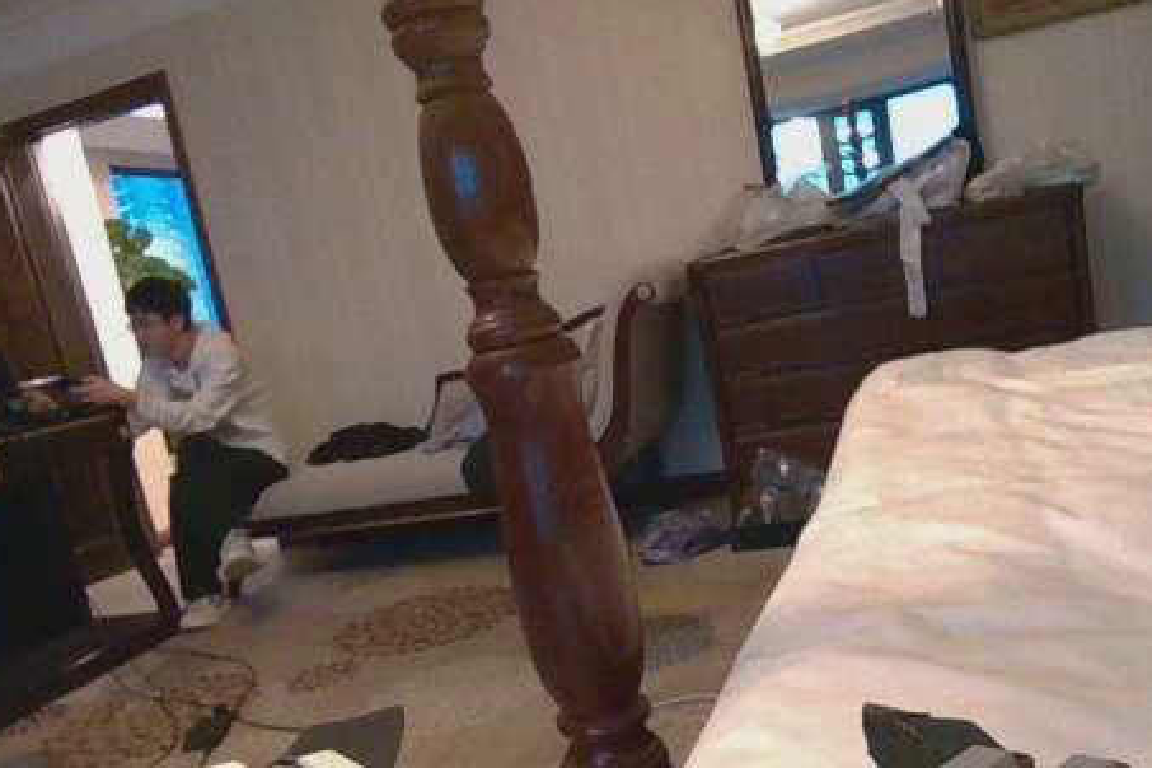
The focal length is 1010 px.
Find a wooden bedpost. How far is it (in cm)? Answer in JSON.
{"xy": [527, 382], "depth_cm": 74.0}
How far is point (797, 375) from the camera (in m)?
3.215
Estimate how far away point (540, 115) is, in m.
3.736
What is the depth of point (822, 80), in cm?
337.9
